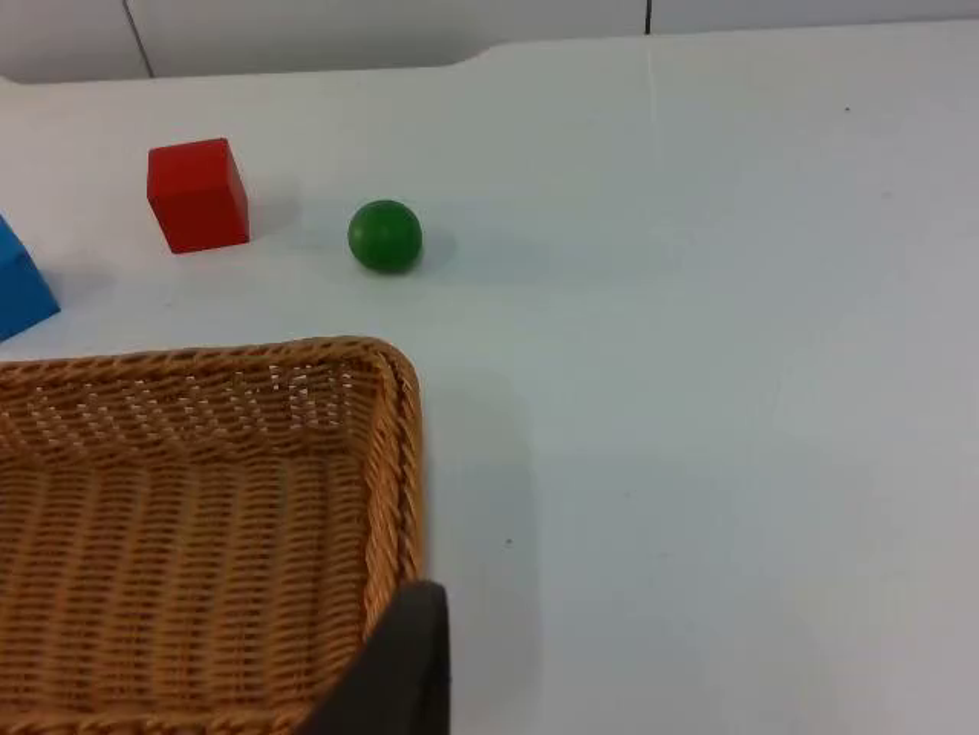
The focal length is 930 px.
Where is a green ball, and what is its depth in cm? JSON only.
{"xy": [384, 236], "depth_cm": 55.1}
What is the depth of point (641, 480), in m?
0.466
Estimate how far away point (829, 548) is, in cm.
43.5
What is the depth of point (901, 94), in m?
0.670
